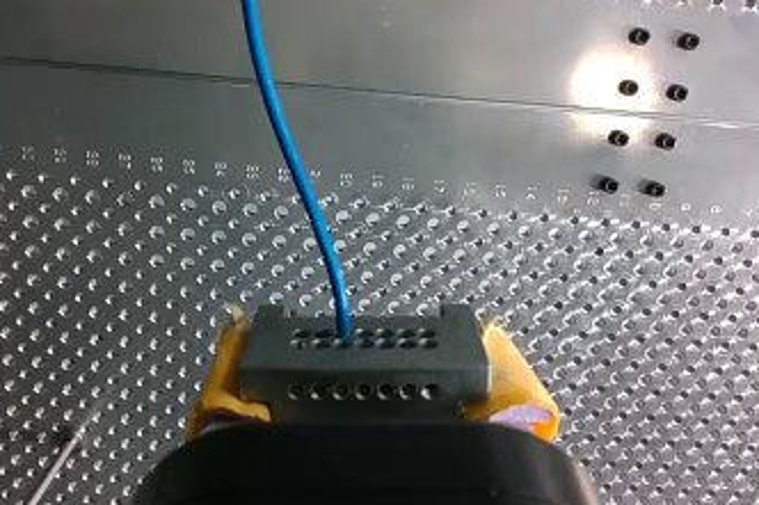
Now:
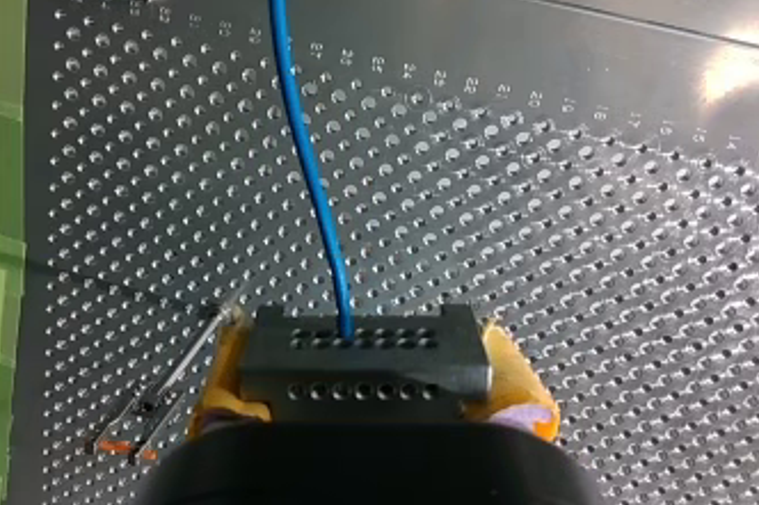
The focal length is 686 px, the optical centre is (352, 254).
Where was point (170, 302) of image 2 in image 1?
[20, 434]
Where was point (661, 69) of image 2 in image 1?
[454, 137]
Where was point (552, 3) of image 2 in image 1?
[342, 90]
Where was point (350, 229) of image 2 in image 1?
[194, 329]
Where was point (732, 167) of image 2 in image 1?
[536, 216]
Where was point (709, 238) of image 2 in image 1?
[531, 283]
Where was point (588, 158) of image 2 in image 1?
[407, 227]
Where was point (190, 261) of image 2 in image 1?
[34, 388]
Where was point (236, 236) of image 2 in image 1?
[78, 355]
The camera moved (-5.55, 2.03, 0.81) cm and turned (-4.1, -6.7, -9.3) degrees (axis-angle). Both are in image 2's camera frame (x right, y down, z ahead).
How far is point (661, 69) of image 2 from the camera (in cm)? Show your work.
In image 1: (454, 137)
Lens distortion: small
Without the rotation = (454, 137) rotated by (4.1, 6.7, 9.3) degrees = (562, 108)
Parallax in x = 562 - 661 = -99 px
Pixels from centre = 562 - 352 = 210 px
Depth = (focal length * move right - pixels from centre * move ahead) / parallax = (686 * (-5.55) - 210 * 0.81) / (-99) = (-3807.3 - 170.1) / (-99) = -3977.4 / (-99) = 40.2 cm
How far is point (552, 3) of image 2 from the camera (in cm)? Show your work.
In image 1: (342, 90)
Lens distortion: small
Without the rotation = (342, 90) rotated by (4.1, 6.7, 9.3) degrees = (454, 43)
Parallax in x = 454 - 552 = -98 px
Pixels from centre = 454 - 352 = 102 px
Depth = (focal length * move right - pixels from centre * move ahead) / parallax = (686 * (-5.55) - 102 * 0.81) / (-98) = (-3807.3 - 82.62) / (-98) = -3889.92 / (-98) = 39.7 cm
